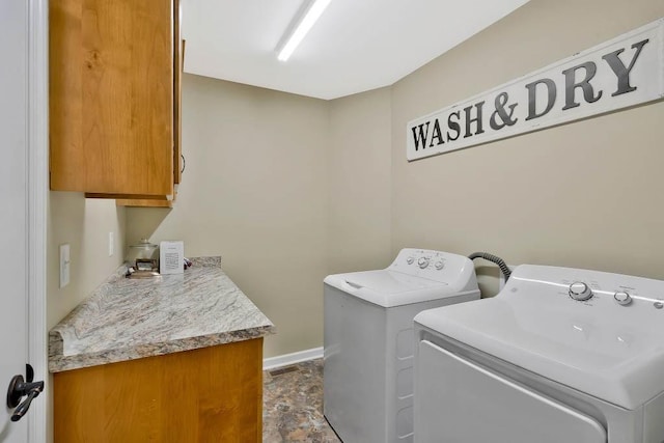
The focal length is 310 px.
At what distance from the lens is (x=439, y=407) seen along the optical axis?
3.41 ft

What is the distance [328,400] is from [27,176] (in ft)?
6.14

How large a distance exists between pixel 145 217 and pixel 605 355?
2608mm

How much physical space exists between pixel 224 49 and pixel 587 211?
223cm

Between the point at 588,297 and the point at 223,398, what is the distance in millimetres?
1310

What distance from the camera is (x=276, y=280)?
8.90 ft

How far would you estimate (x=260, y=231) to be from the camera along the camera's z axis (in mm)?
2656

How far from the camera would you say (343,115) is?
111 inches

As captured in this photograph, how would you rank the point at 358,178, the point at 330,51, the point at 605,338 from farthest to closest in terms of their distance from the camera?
the point at 358,178
the point at 330,51
the point at 605,338

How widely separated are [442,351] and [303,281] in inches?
74.5

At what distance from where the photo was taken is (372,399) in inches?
60.5

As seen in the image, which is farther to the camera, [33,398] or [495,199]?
[495,199]

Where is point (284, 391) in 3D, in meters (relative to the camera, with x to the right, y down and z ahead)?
(-0.35, 1.28, 2.30)

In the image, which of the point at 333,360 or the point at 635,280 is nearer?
the point at 635,280

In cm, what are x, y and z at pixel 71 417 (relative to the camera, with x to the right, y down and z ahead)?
(-70, 53, 83)

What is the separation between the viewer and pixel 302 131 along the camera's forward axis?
2801mm

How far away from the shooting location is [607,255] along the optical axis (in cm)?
127

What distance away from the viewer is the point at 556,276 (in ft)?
4.10

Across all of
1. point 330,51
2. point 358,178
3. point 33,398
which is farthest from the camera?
point 358,178

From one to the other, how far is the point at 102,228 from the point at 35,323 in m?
0.88

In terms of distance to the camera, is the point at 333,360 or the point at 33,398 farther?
the point at 333,360

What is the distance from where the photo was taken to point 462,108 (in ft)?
6.25

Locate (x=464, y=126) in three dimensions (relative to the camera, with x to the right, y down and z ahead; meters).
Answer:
(0.82, -0.59, 1.90)
